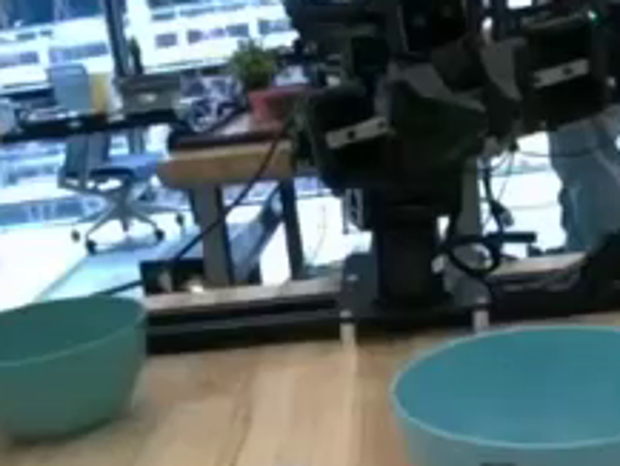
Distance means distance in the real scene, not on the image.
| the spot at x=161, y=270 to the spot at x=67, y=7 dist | 2.6 metres |
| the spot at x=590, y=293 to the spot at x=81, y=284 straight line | 4.0 metres |
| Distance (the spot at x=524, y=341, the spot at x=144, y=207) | 5.0 metres |
